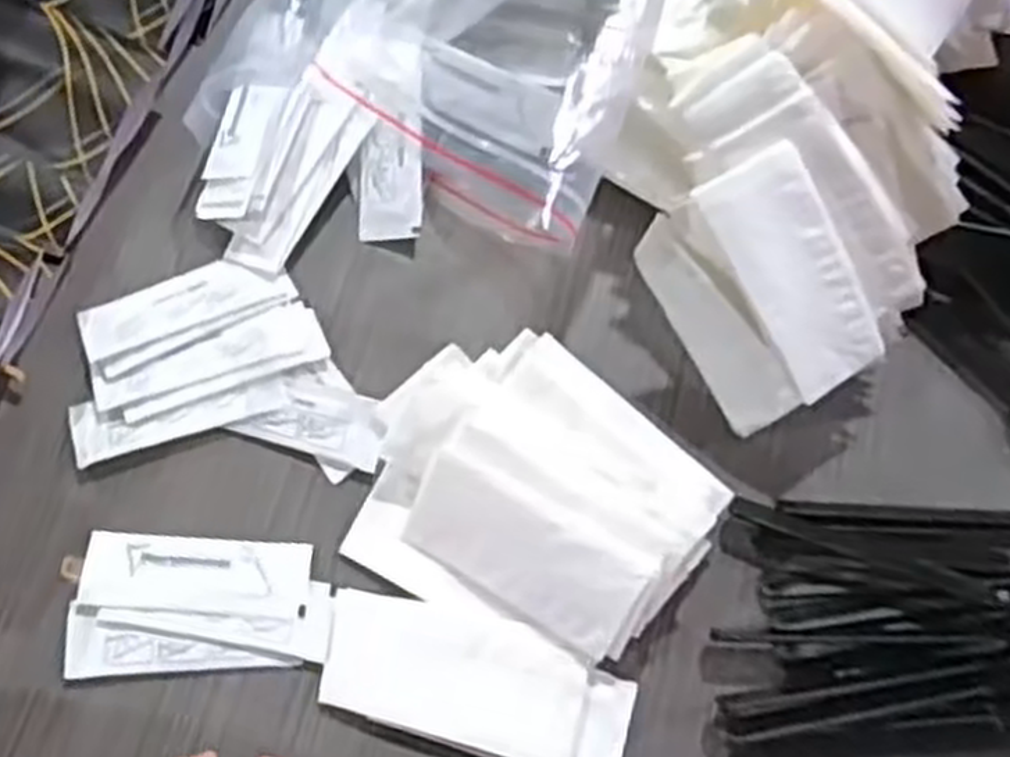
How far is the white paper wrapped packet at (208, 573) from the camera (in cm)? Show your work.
Opposite edges: (80, 569), (311, 582)
Physical size ≈ 9.5 cm
Apparent size = √((311 − 80)² + (582 − 569)²) = 231 px
Focal length ≈ 1100 px
Depth = focal length × physical size / apparent size = 1100 × 9.5 / 231 = 45.2 cm
